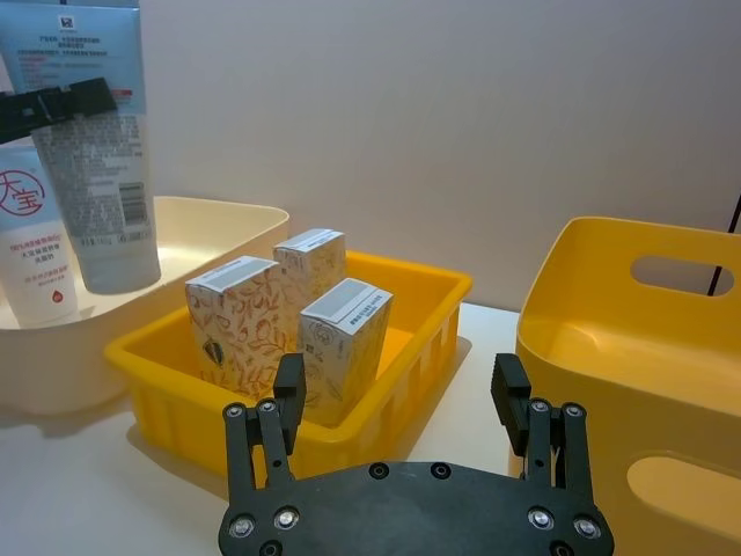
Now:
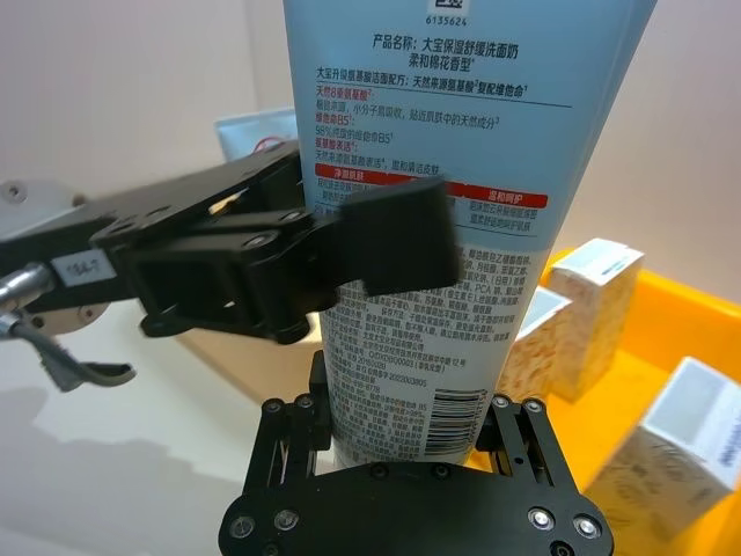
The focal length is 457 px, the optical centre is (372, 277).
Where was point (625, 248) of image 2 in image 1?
[332, 231]
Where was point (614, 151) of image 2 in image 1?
[334, 173]
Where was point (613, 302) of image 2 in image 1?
[327, 270]
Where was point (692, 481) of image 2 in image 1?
[334, 340]
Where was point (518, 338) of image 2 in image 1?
[229, 286]
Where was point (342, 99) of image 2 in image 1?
moved
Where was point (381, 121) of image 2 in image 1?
moved
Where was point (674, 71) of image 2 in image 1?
[356, 112]
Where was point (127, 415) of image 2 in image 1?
out of view
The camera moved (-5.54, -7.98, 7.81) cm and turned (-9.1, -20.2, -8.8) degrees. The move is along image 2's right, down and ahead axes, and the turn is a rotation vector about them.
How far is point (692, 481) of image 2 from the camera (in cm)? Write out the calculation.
Same point in image 1: (334, 340)
Lens distortion: small
With the camera's turn undone = (334, 340) rotated by (9.1, 20.2, 8.8) degrees = (494, 273)
Shift in y = 273 - 481 = -208 px
Pixels from centre = 273 - 277 = -4 px
Depth = (focal length * move down - pixels from centre * move ahead) / shift = (457 * (-7.98) - (-4) * 7.81) / (-208) = (-3646.86 - (-31.24)) / (-208) = -3615.62 / (-208) = 17.4 cm
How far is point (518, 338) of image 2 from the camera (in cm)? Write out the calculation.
Same point in image 1: (229, 286)
Lens distortion: small
With the camera's turn undone = (229, 286) rotated by (9.1, 20.2, 8.8) degrees = (399, 205)
Shift in y = 205 - 338 = -133 px
Pixels from centre = 205 - 277 = -72 px
Depth = (focal length * move down - pixels from centre * move ahead) / shift = (457 * (-7.98) - (-72) * 7.81) / (-133) = (-3646.86 - (-562.32)) / (-133) = -3084.54 / (-133) = 23.2 cm
